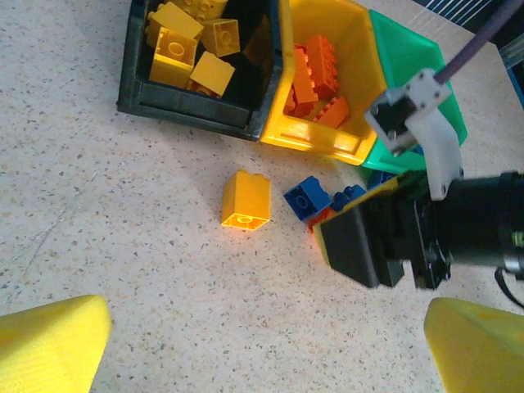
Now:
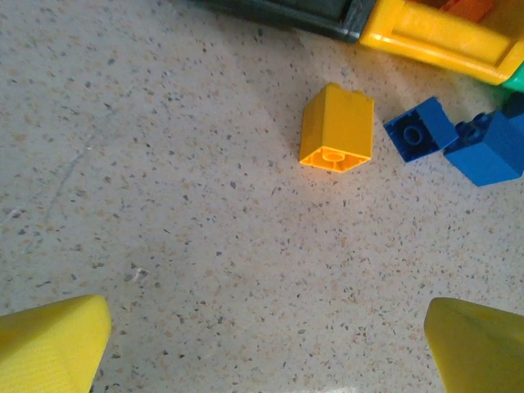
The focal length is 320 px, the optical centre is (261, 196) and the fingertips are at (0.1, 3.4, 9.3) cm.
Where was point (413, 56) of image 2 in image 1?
[297, 148]
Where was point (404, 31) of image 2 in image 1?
[288, 134]
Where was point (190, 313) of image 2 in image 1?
[138, 343]
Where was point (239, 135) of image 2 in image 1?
[176, 206]
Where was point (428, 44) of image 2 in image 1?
[306, 141]
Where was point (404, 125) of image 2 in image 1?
[295, 195]
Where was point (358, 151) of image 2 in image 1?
[260, 215]
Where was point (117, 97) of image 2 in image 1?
[84, 182]
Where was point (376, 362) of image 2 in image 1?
[284, 372]
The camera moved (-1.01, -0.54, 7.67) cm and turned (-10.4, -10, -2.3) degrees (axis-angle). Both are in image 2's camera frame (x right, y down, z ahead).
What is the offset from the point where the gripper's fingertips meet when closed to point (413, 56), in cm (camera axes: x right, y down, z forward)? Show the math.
In image 1: (297, 148)
Lens distortion: small
Corrected for the turn = (297, 148) rotated by (10.4, 10, 2.3) degrees = (362, 86)
Disparity in x = 362 - 413 = -51 px
Pixels from centre = 362 - 261 = 101 px
Depth = (focal length · move right - pixels from centre · move ahead) / disparity = (320 · (-1.01) - 101 · 7.67) / (-51) = (-323.2 - 774.67) / (-51) = -1097.87 / (-51) = 21.5 cm
Right of the camera = (x - centre x) · depth / focal length = (413 - 261) · 21.5 / 320 = 10.2 cm
Down from the camera = (y - centre y) · depth / focal length = (56 - 196) · 21.5 / 320 = -9.4 cm
From the fingertips = (right, down, depth) - fingertips = (10.2, -9.4, 21.5) - (0.1, 3.4, 9.3) = (10.1, -12.8, 12.2) cm
Between the fingers? no
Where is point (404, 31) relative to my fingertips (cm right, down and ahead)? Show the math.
In image 1: (288, 134)
Lens distortion: small
Corrected for the turn = (288, 134) rotated by (10.4, 10, 2.3) degrees = (353, 70)
Disparity in x = 353 - 404 = -51 px
Pixels from centre = 353 - 261 = 92 px
Depth = (focal length · move right - pixels from centre · move ahead) / disparity = (320 · (-1.01) - 92 · 7.67) / (-51) = (-323.2 - 705.64) / (-51) = -1028.84 / (-51) = 20.2 cm
Right of the camera = (x - centre x) · depth / focal length = (404 - 261) · 20.2 / 320 = 9.0 cm
Down from the camera = (y - centre y) · depth / focal length = (31 - 196) · 20.2 / 320 = -10.4 cm
From the fingertips = (right, down, depth) - fingertips = (9.0, -10.4, 20.2) - (0.1, 3.4, 9.3) = (8.9, -13.8, 10.9) cm
Between the fingers? no
